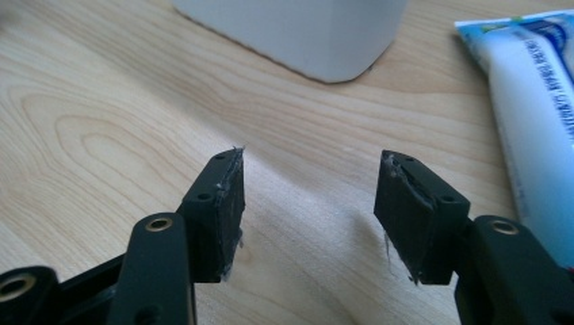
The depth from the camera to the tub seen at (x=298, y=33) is 5.4 inches.
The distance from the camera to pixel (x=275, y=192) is 4.9 inches.
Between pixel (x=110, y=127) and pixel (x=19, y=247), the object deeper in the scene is pixel (x=110, y=127).
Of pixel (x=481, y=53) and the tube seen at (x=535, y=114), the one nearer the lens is the tube seen at (x=535, y=114).
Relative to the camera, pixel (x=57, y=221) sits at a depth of 4.8 inches.
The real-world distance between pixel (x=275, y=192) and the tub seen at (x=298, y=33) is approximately 2.9 inches.
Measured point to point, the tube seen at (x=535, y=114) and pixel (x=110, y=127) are 7.2 inches apart.
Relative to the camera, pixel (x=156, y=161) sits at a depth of 5.3 inches.
